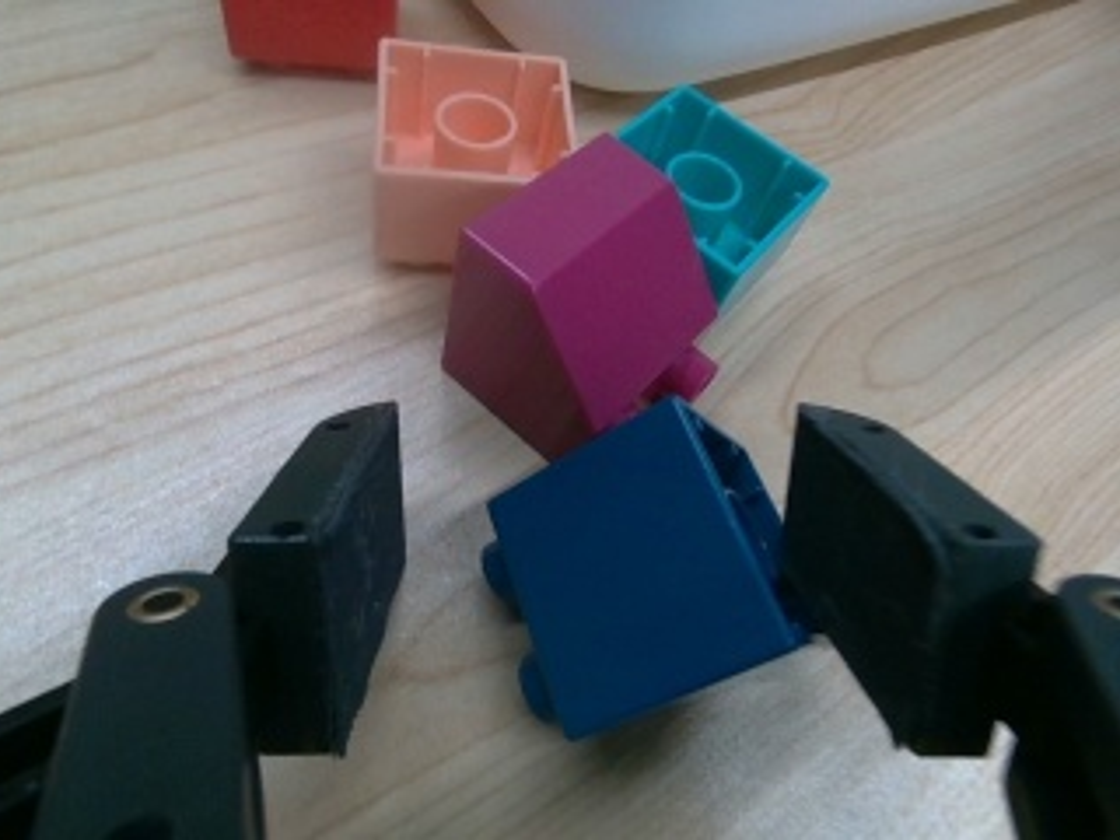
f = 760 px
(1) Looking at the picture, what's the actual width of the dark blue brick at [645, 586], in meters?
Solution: 0.036 m.
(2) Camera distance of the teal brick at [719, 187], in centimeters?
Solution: 12.9 cm.
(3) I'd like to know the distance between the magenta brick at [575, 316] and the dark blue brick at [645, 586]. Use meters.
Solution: 0.036 m.
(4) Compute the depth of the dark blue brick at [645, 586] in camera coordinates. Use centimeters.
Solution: 8.6 cm.
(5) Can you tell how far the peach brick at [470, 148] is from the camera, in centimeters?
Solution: 11.9 cm.
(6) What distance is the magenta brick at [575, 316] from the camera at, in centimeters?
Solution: 10.0 cm.
